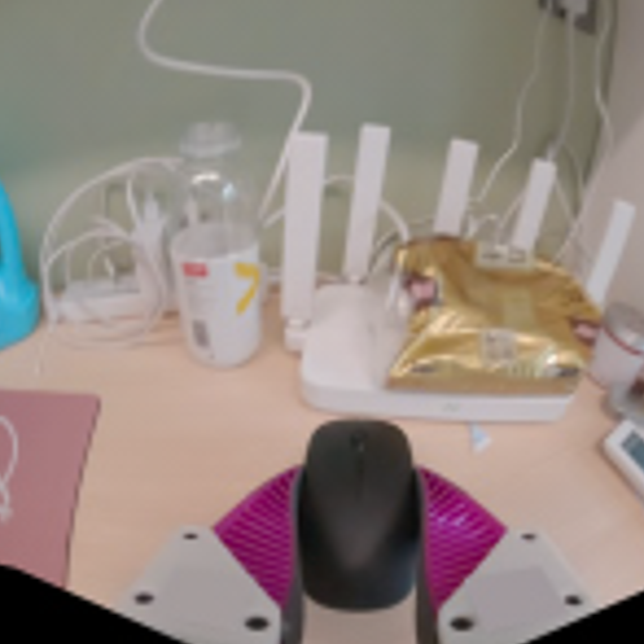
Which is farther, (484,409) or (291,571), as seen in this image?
(484,409)

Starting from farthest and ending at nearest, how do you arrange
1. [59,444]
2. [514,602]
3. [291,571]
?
[59,444] > [291,571] > [514,602]

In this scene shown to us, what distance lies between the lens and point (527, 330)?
237 mm

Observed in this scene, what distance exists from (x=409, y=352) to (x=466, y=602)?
0.599 feet

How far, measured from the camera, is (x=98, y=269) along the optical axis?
37.3cm

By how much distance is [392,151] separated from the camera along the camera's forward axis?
350 mm

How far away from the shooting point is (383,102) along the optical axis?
32.0 centimetres

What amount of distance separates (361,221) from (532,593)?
306mm

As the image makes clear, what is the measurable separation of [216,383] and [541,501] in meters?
0.26

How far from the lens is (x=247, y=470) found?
0.24 m

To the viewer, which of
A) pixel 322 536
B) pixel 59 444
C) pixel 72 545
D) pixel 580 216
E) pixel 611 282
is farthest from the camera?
pixel 580 216

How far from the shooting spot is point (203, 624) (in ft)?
0.20

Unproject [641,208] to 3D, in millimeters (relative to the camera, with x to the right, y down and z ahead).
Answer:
(346, -130, 295)

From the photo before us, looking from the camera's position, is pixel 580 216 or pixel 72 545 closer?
pixel 72 545

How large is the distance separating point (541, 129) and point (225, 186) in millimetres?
351

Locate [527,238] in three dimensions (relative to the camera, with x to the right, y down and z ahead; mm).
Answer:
(190, -79, 315)

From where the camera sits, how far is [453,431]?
10.65 inches

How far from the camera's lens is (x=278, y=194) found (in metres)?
0.36

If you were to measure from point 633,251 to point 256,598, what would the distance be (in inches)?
18.07

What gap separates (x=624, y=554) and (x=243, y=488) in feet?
0.92

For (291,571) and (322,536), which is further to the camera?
(322,536)

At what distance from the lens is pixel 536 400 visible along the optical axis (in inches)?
10.06

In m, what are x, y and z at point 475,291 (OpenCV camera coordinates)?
(0.102, -0.021, 0.242)
